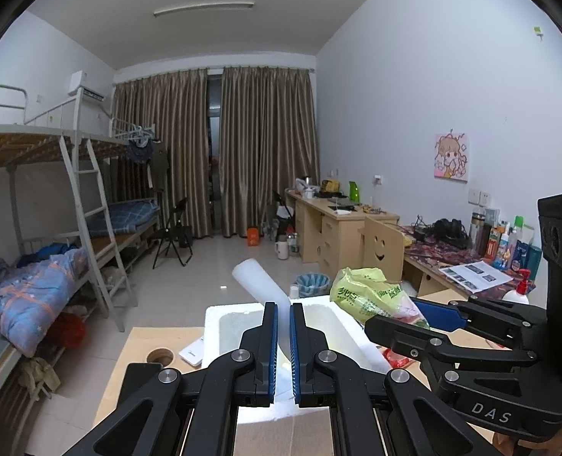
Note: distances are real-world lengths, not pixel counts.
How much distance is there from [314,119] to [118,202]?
3240mm

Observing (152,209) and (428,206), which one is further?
(152,209)

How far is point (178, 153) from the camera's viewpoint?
3.13 metres

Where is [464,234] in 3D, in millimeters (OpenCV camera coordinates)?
(1020, 9, 1023)

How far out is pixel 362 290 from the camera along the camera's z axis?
129mm

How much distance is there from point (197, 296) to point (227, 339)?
1847 millimetres

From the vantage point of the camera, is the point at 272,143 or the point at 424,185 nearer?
the point at 424,185

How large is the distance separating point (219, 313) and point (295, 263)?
2.38 metres

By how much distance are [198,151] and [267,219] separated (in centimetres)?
145.2

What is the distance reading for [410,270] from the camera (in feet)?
3.26

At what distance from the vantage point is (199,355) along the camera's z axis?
1.177 feet

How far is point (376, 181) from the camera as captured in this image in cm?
203.8

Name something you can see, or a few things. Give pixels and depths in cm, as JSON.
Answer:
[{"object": "pack", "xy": [369, 294], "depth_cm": 12.7}, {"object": "white card", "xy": [193, 351], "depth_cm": 36.8}, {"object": "white foam roll", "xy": [260, 282], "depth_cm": 13.5}, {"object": "white foam box", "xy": [214, 326], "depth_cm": 24.5}]

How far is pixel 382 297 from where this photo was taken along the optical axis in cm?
12.4

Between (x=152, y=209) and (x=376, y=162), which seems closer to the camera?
(x=376, y=162)

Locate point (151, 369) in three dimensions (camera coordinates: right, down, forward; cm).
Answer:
(-23.2, 24.4, 31.6)

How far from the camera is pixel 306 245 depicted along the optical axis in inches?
101.47

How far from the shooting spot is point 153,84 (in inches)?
108.85
